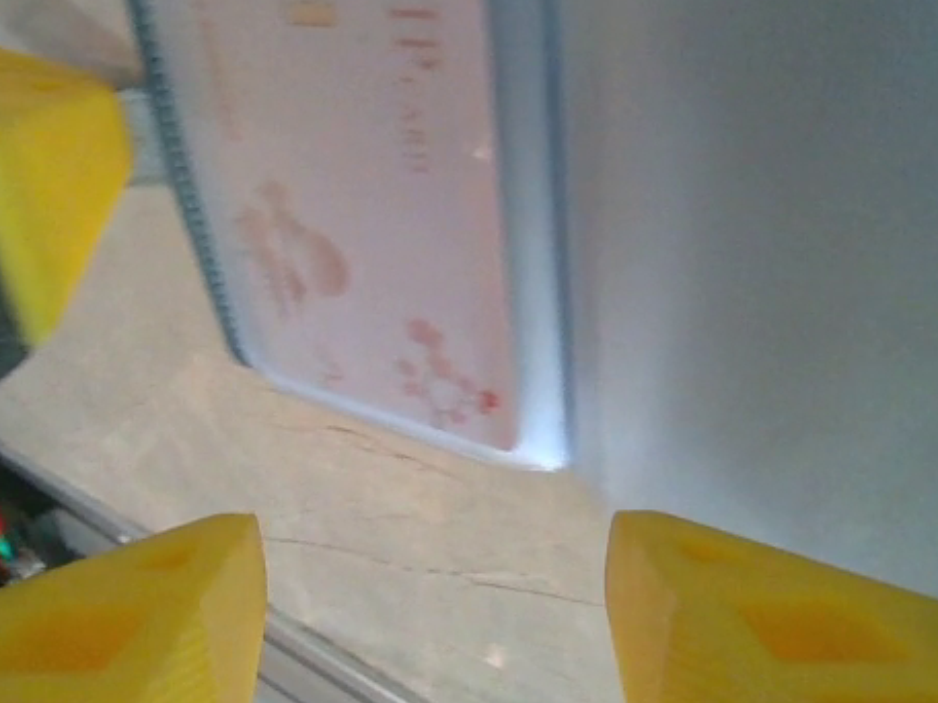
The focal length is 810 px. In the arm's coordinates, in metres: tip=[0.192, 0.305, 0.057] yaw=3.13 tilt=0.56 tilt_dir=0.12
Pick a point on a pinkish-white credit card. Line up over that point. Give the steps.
Pinkish-white credit card: pixel (336, 60)
Spot straight below the gripper: (563, 378)
Gap right in the image ≈ -0.036 m
Gap up in the image ≈ 0.043 m
Image right, in the arm's axes = (cos(yaw), sin(yaw)) = (cos(3.13), sin(3.13)) = (-1.000, 0.012)
Image up, in the arm's axes = (-sin(yaw), cos(yaw)) = (-0.012, -1.000)
Move = gap right × image right + gap up × image up = -0.036 × (-1.000, 0.012) + 0.043 × (-0.012, -1.000) = (0.035, -0.043) m
New position = tip + move = (0.192, 0.305) + (0.035, -0.043) = (0.227, 0.262) m
Length of the move = √(0.035² + (-0.043)²) = 0.055 m
Lined up before the move (within 0.02 m)? 0.055 ≥ 0.02, so no
